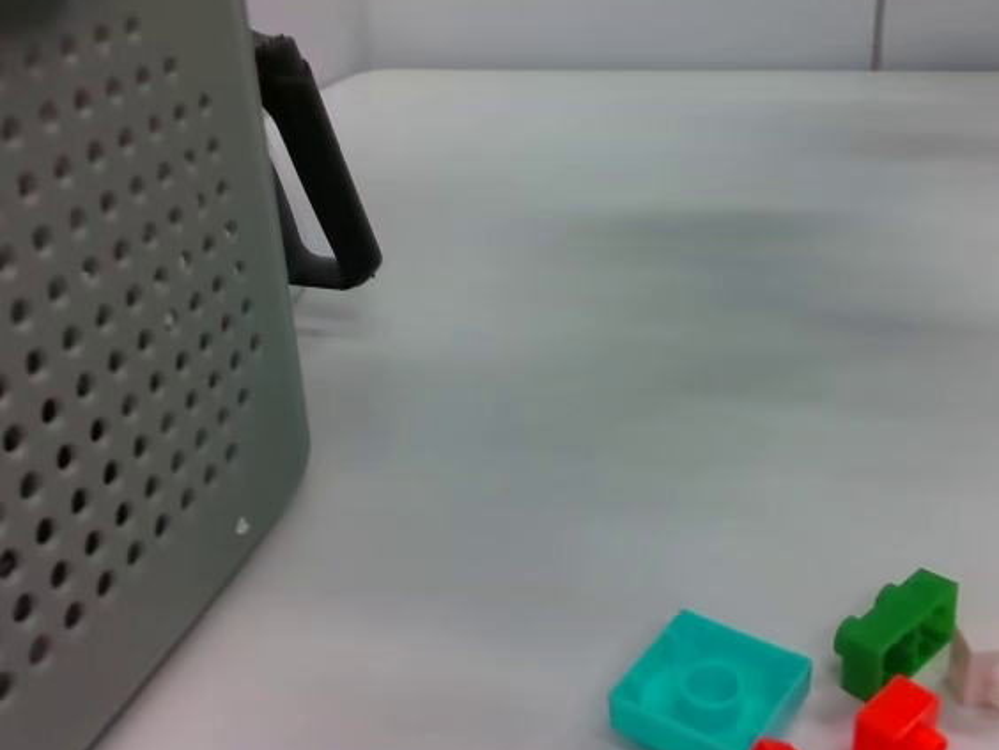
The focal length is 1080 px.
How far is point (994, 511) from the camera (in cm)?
28.5
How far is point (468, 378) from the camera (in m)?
0.37
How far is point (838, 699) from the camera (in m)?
0.23
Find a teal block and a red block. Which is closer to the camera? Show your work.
Teal block: at (711, 688), depth ≈ 22.7 cm
Red block: at (898, 745), depth ≈ 20.3 cm
Depths: 20.3 < 22.7
Closer: red block
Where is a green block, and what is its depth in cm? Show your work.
Pixel: (907, 626)
Edges: (842, 678), (955, 581)
Size in the image = √((955 - 842)² + (678 - 581)²) = 149 px
Actual size ≈ 3.5 cm
Distance from the camera = focal length · actual size / size in the image = 1080 · 3.5 / 149 = 25.4 cm
